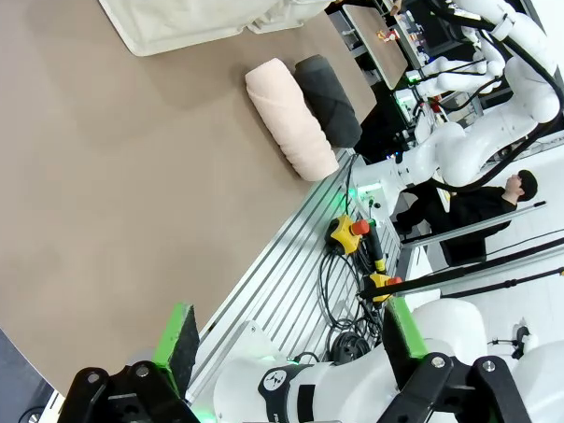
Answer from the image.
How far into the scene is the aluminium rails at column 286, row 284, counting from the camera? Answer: 70.2 cm
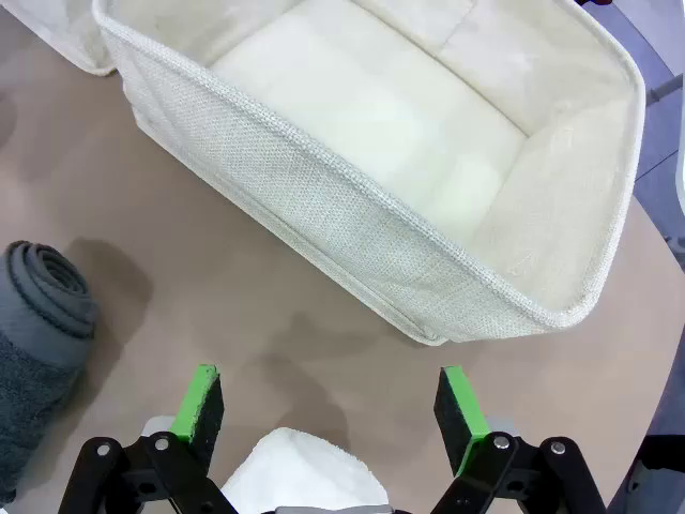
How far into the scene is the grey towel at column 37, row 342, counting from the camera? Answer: 14.7 cm
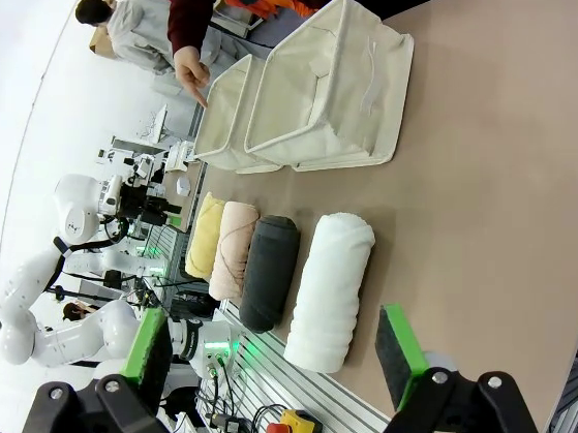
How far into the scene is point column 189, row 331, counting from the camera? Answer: 106.9 cm
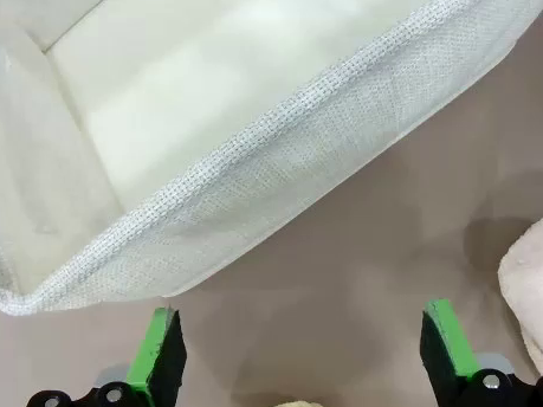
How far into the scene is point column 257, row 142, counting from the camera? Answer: 11.0 cm
